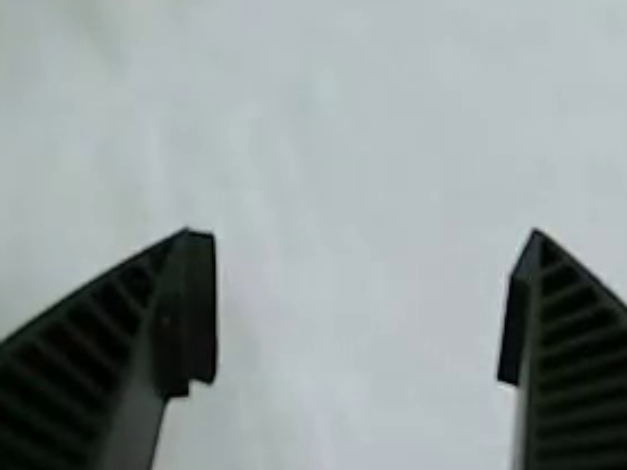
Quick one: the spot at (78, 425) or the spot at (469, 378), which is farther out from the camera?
The spot at (469, 378)
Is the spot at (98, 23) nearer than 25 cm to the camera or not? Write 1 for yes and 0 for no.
1
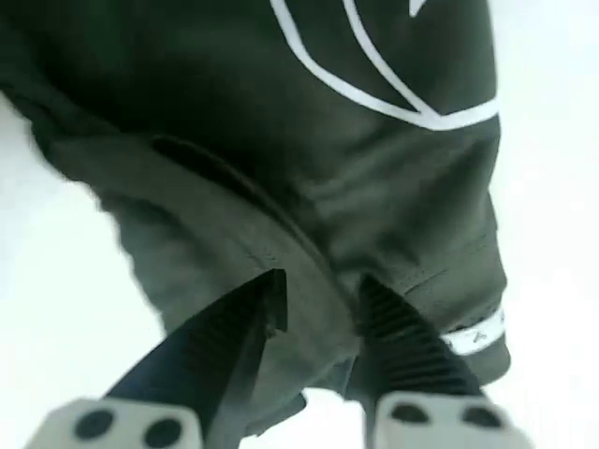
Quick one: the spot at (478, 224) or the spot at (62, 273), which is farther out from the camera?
The spot at (62, 273)
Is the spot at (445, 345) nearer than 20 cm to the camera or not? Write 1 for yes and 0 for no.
1
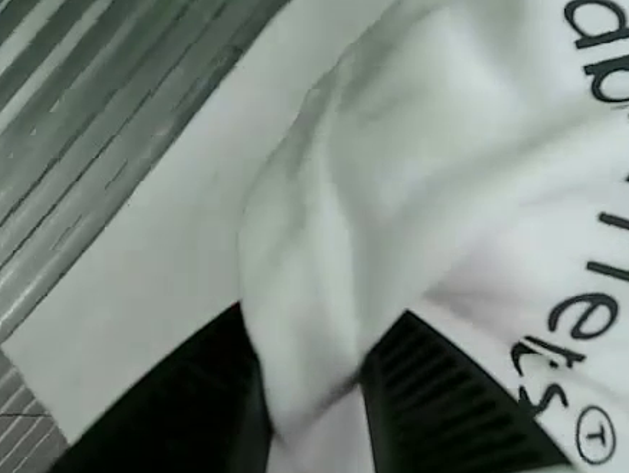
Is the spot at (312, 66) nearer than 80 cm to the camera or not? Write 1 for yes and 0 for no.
1
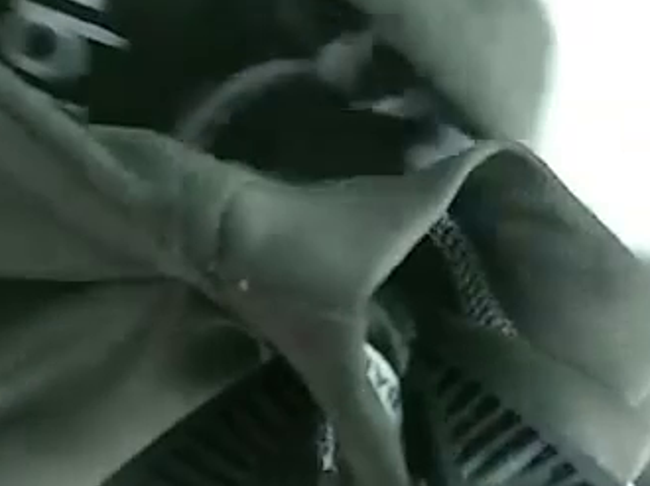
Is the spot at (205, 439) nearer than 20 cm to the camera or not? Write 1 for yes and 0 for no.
1
